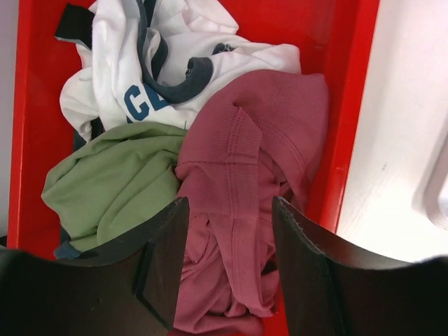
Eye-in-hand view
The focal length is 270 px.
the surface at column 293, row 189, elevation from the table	0.046 m.
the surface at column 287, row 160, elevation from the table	0.064 m.
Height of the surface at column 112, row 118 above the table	0.071 m.
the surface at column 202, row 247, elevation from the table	0.069 m.
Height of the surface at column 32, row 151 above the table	0.068 m.
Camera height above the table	0.284 m.
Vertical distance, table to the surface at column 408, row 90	0.000 m.
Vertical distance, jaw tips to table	0.139 m.
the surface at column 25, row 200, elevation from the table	0.073 m.
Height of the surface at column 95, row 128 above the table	0.021 m.
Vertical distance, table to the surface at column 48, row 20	0.059 m.
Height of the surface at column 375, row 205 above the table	0.000 m.
